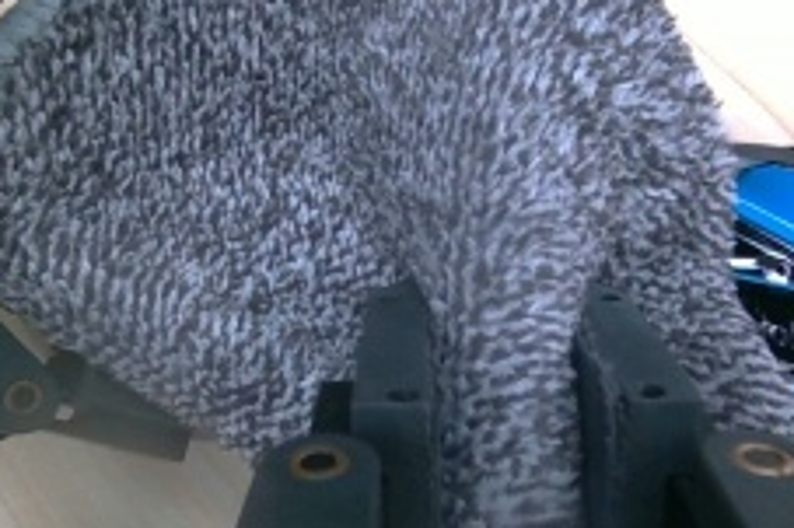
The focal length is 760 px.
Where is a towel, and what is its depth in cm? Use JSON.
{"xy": [351, 141], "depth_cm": 10.5}
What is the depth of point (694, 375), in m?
0.099
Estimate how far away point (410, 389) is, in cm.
7.7
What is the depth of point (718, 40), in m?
0.182
